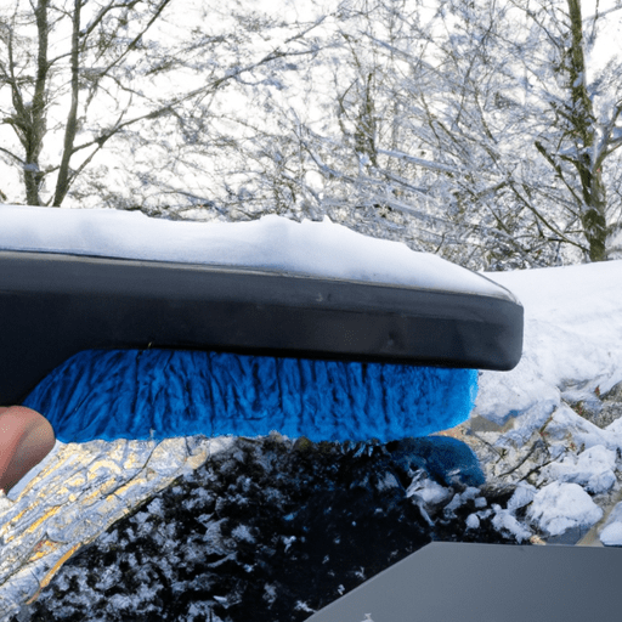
I'd like the distance from the camera to the snow pile at pixel (x=563, y=508). [mm] A rough figure will do. Reply in plain English.
Somewhere near 733 mm.

How far is the spot at pixel (x=344, y=502) from me, looking through this camera in mm? A rough figure will do. Reply in plain English.
About 736 mm from the camera.

From the camera, how far is the spot at pixel (x=204, y=303) in mm? A rough figure will do. Reply in plain English.
Around 649 mm.

Judging from the image, how far is the spot at pixel (x=344, y=502) from the snow pile at pixel (x=563, y=508) in mm? A rough figure will do. Reply in plain English.
I get 243 mm.

What depth does the camera see the spot at pixel (x=273, y=454) at in mm? A rough figure will do. Reply in plain English.
799 mm, roughly.

